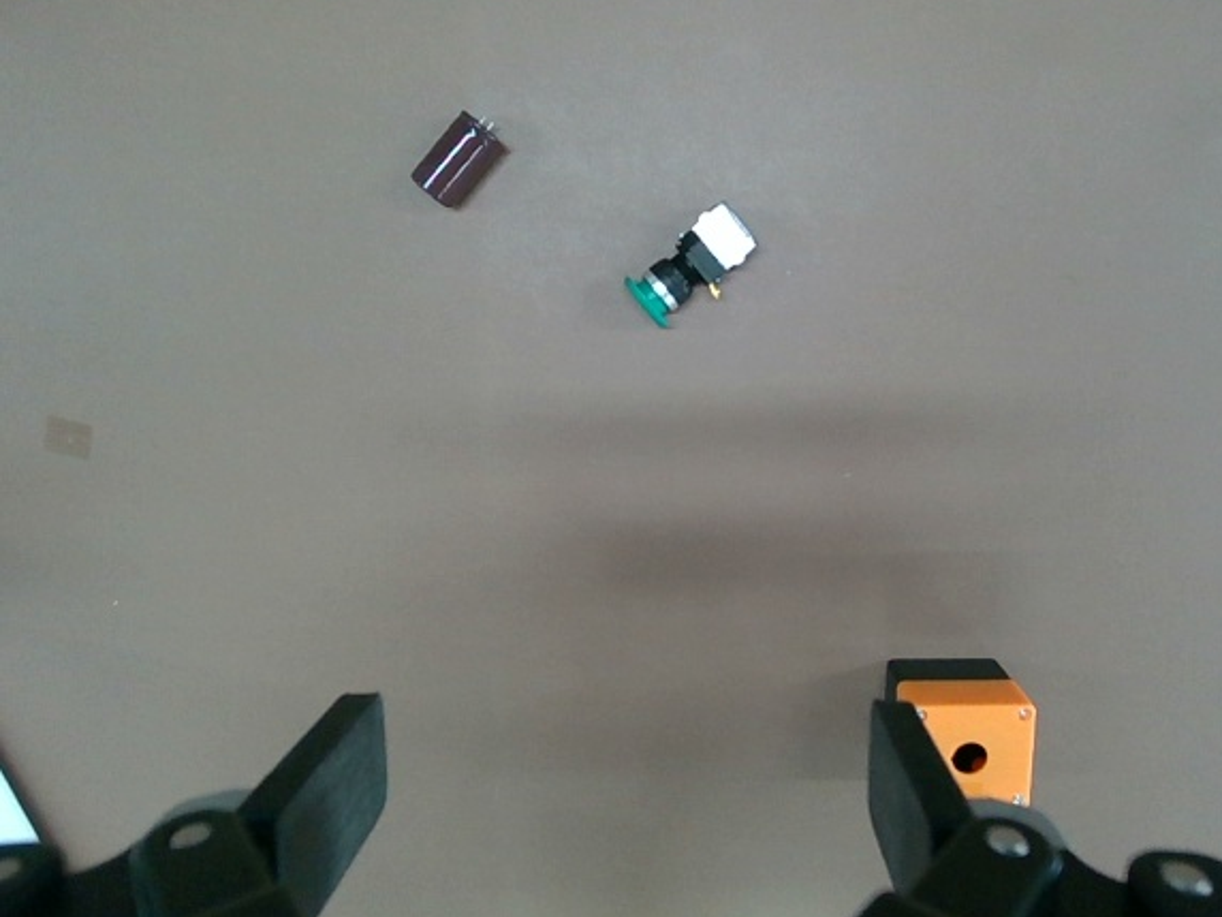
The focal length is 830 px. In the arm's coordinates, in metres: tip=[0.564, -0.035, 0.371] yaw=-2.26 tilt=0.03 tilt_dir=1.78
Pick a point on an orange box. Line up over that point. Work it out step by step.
Orange box: pixel (966, 736)
Where the gripper would land: (675, 430)
Gap right in the image ≈ 0.176 m
Gap up in the image ≈ -0.181 m
Image right, in the arm's axes = (cos(yaw), sin(yaw)) = (cos(-2.26), sin(-2.26)) = (-0.636, -0.772)
Image up, in the arm's axes = (-sin(yaw), cos(yaw)) = (0.772, -0.636)
Move = gap right · image right + gap up · image up = 0.176 · (-0.636, -0.772) + (-0.181) · (0.772, -0.636) = (-0.252, -0.021) m
Target = tip + move = (0.564, -0.035) + (-0.252, -0.021) = (0.312, -0.056) m
Distance to move = √((-0.252)² + (-0.021)²) = 0.253 m
Lined up already (within 0.02 m)? 0.253 ≥ 0.02, so no
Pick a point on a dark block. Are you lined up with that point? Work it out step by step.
Dark block: pixel (458, 157)
Where the gripper would land: (675, 430)
Gap right in the image ≈ -0.125 m
Gap up in the image ≈ 0.167 m
Image right, in the arm's axes = (cos(yaw), sin(yaw)) = (cos(-2.26), sin(-2.26)) = (-0.636, -0.772)
Image up, in the arm's axes = (-sin(yaw), cos(yaw)) = (0.772, -0.636)
Move = gap right · image right + gap up · image up = -0.125 · (-0.636, -0.772) + 0.167 · (0.772, -0.636) = (0.208, -0.010) m
Target = tip + move = (0.564, -0.035) + (0.208, -0.010) = (0.772, -0.045) m
Distance to move = √(0.208² + (-0.010)²) = 0.208 m
Lined up (within 0.02 m)? 0.208 ≥ 0.02, so no
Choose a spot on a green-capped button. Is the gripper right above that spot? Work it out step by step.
Green-capped button: pixel (688, 268)
Where the gripper would land: (675, 430)
Gap right in the image ≈ 0.010 m
Gap up in the image ≈ 0.101 m
Image right, in the arm's axes = (cos(yaw), sin(yaw)) = (cos(-2.26), sin(-2.26)) = (-0.636, -0.772)
Image up, in the arm's axes = (-sin(yaw), cos(yaw)) = (0.772, -0.636)
Move = gap right · image right + gap up · image up = 0.010 · (-0.636, -0.772) + 0.101 · (0.772, -0.636) = (0.072, -0.072) m
Target = tip + move = (0.564, -0.035) + (0.072, -0.072) = (0.636, -0.107) m
Distance to move = √(0.072² + (-0.072)²) = 0.102 m
Lined up (within 0.02 m)? 0.102 ≥ 0.02, so no
